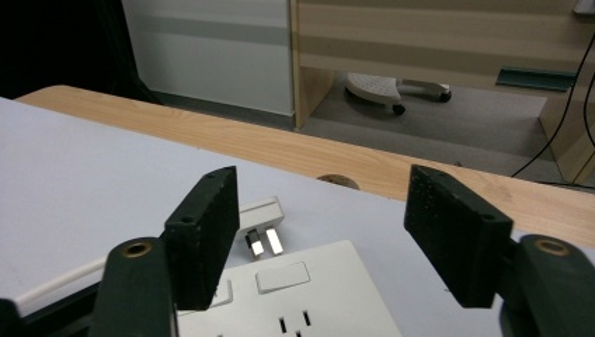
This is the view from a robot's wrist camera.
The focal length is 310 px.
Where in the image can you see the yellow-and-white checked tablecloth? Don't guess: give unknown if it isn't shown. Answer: unknown
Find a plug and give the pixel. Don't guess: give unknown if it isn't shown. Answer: [263, 223]
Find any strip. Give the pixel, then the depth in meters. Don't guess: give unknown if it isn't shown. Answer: [295, 301], 0.16 metres
